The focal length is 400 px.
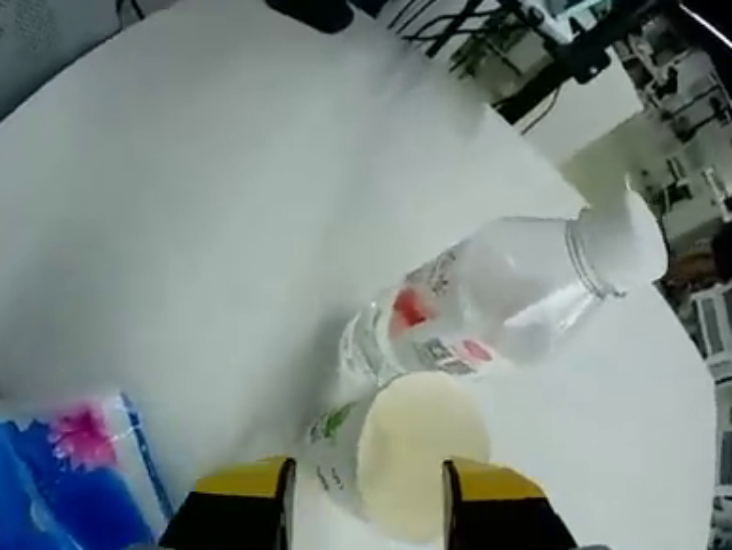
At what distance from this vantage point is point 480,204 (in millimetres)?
358

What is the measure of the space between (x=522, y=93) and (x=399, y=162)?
1.090ft

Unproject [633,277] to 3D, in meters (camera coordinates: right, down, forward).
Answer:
(0.084, 0.000, 0.104)

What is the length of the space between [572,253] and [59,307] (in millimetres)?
231

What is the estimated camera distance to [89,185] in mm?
188

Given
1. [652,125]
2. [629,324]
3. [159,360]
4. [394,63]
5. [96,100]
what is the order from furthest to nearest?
[652,125]
[629,324]
[394,63]
[96,100]
[159,360]

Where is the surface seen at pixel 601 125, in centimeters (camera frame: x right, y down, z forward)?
(112.1, -72.3, 155.5)

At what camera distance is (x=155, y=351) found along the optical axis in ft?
0.590

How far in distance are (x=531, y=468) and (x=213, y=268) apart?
0.915 feet

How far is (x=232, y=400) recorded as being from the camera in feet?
0.627

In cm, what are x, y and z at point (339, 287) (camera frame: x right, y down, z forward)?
(-1.7, 0.8, 25.0)

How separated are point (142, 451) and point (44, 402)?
59 mm

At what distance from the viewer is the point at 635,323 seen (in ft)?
1.516

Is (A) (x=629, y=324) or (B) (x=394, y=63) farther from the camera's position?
(A) (x=629, y=324)

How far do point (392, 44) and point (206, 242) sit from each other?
33.3 centimetres

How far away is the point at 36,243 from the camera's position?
0.161 m

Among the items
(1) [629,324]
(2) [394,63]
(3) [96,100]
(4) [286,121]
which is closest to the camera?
(3) [96,100]

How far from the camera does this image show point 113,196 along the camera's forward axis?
0.195m

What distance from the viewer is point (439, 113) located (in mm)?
385

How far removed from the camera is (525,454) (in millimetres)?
275

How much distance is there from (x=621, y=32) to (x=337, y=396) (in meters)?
0.546

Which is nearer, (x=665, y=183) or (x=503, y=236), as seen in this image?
(x=503, y=236)

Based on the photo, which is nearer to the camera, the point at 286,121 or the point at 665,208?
the point at 286,121
